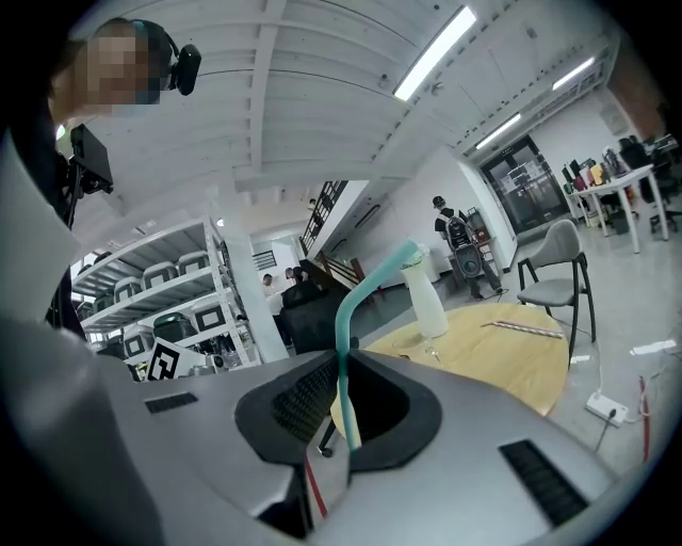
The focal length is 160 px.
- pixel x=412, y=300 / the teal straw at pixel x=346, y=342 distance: 0.47 metres
